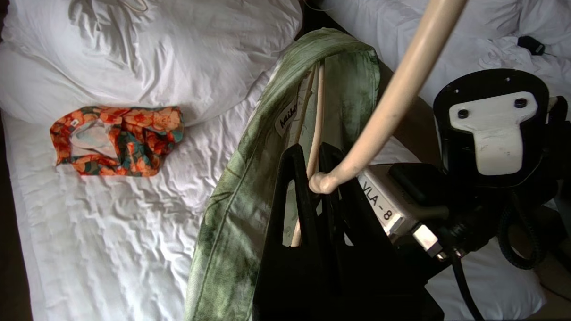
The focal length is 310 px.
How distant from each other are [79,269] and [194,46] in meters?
0.760

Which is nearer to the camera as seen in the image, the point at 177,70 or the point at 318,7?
the point at 177,70

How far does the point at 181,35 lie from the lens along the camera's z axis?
3.288 feet

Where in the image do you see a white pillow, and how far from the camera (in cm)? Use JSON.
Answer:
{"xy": [147, 51], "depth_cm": 97.6}

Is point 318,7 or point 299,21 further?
point 318,7

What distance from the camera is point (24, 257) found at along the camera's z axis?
2.826 feet

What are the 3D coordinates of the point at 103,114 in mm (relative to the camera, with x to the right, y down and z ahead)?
(-604, -152, 1003)

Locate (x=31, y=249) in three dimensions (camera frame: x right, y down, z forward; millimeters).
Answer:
(-739, 260, 868)

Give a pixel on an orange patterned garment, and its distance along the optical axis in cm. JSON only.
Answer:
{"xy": [119, 139], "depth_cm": 96.5}

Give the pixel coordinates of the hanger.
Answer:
[398, 88]

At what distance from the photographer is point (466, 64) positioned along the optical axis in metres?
1.286

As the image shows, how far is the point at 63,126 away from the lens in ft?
3.382

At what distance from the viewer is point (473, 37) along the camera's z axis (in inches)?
51.70

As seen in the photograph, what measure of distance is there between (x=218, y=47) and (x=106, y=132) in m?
0.463

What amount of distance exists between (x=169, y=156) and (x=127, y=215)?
0.790 feet

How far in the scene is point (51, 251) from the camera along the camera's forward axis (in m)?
0.860

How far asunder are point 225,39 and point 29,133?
2.705 feet

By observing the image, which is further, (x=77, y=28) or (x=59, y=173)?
(x=59, y=173)

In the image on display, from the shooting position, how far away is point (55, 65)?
99.2cm

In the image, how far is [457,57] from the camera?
1.313 metres
